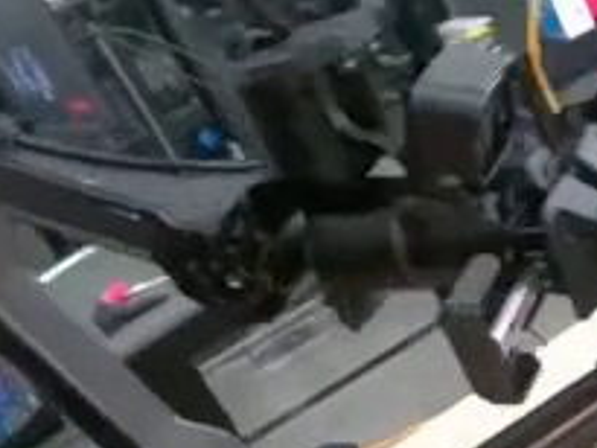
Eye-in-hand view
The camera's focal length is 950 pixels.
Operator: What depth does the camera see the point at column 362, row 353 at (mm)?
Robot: Roughly 3086 millimeters.
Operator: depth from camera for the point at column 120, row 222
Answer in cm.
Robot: Its depth is about 52.5 centimeters.
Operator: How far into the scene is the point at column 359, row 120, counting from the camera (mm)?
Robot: Maybe 430 millimeters.
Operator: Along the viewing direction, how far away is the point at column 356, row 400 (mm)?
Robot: I'd say 2825 millimeters.
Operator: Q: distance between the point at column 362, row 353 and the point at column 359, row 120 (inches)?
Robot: It comes to 106.4 inches.
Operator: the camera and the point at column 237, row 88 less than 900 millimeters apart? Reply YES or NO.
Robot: YES
